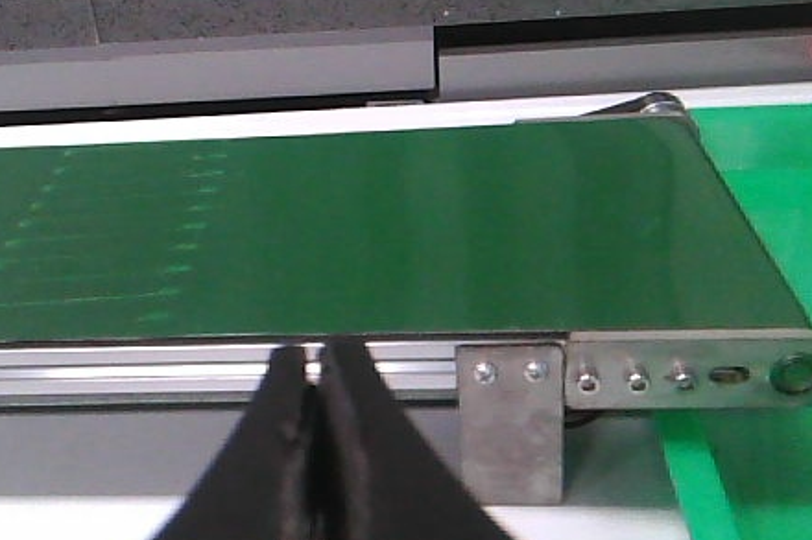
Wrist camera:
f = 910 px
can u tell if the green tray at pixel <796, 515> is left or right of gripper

right

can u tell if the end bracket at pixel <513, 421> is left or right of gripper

right

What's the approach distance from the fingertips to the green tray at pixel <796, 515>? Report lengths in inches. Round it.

6 inches

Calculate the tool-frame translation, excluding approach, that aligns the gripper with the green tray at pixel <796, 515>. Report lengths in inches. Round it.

right 6 inches; down 6 inches

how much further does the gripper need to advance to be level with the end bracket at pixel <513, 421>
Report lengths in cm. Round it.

15 centimetres

